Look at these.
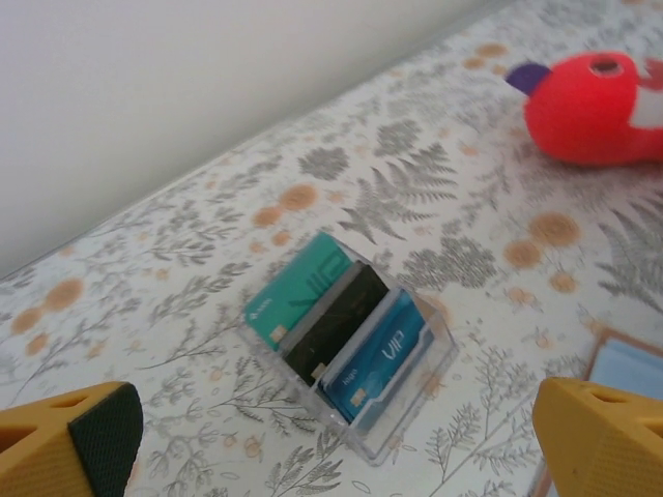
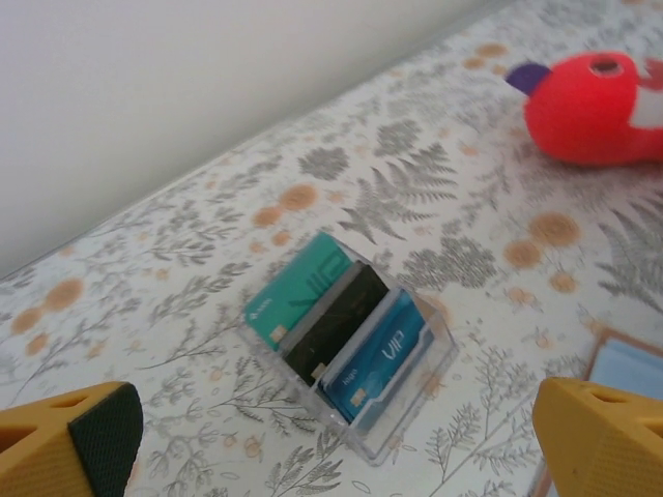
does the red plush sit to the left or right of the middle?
right
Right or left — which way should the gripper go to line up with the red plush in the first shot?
right
